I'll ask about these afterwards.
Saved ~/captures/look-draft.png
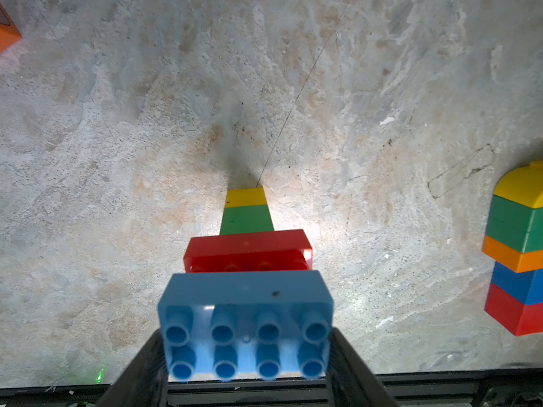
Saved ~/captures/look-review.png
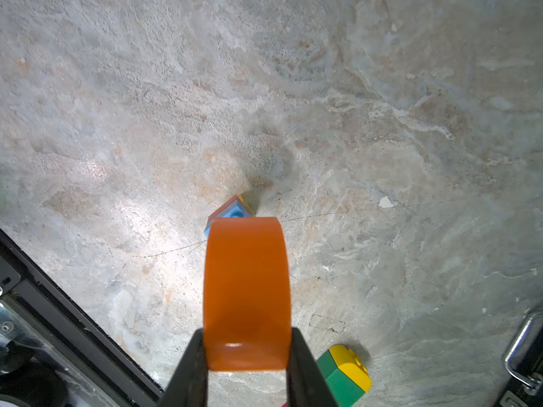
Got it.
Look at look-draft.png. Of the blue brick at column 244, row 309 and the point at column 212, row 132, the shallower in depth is the blue brick at column 244, row 309.
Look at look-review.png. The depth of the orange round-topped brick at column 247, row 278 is 3.2 in.
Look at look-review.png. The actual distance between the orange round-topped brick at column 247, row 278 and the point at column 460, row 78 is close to 14.5 in.
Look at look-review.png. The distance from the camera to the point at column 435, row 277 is 14.2 in.
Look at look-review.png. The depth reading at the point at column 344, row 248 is 12.7 in.
